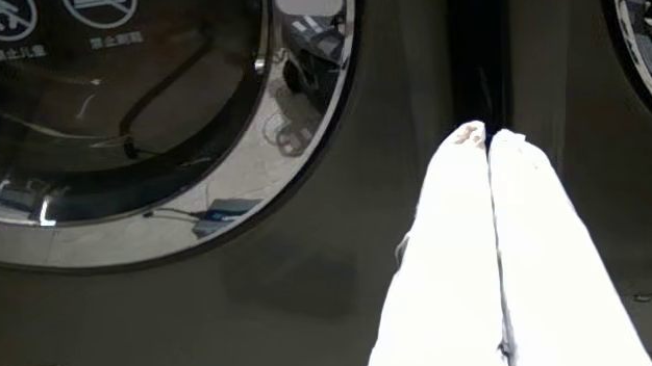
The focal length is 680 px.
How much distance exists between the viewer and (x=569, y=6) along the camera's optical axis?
0.526m

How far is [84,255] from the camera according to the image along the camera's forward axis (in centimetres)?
69.5

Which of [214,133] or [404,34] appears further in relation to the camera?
[214,133]

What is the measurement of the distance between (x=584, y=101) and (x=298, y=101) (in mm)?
248

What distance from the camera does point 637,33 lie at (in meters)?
0.524

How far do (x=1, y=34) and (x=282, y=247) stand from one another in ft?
0.998

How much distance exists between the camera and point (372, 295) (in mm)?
750

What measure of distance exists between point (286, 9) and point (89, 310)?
404 mm

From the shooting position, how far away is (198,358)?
0.806 meters

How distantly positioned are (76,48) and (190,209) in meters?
0.171

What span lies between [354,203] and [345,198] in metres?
0.011

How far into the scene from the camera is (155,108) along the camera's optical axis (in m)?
0.614

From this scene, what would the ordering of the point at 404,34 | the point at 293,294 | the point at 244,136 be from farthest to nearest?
1. the point at 293,294
2. the point at 244,136
3. the point at 404,34

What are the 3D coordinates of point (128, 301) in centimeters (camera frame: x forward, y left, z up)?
(74.6, 20.2, -12.3)

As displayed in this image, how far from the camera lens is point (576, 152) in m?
0.609

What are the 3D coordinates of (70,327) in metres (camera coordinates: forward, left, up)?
(0.773, 0.269, -0.155)

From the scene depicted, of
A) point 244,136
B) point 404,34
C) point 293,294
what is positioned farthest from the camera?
point 293,294

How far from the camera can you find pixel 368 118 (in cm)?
61.0

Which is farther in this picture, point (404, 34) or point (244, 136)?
point (244, 136)

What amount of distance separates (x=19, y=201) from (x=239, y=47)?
260 mm

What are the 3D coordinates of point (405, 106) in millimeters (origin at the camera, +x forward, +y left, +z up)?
(605, -72, 68)

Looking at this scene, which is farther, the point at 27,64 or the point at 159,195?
the point at 159,195

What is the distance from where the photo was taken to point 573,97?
1.885ft
